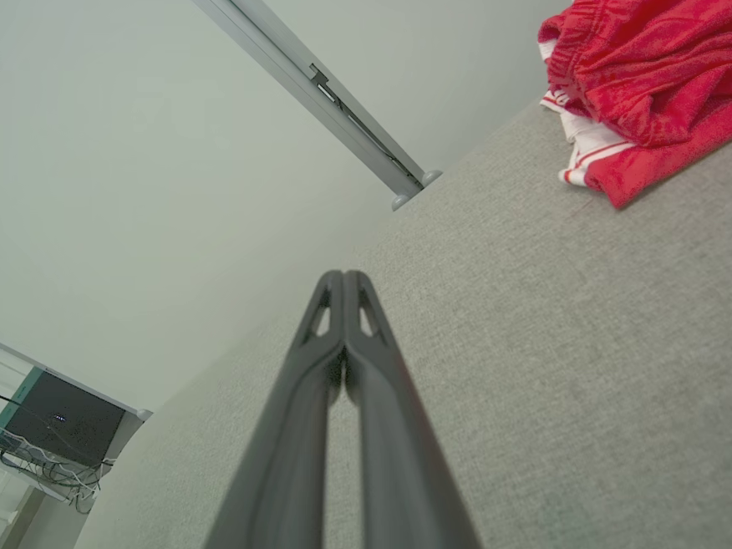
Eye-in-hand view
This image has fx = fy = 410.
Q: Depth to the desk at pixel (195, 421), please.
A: 0.471 m
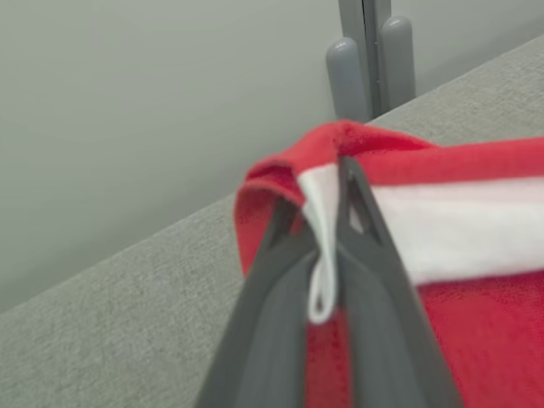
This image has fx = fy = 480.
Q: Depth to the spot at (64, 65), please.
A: 0.415 m
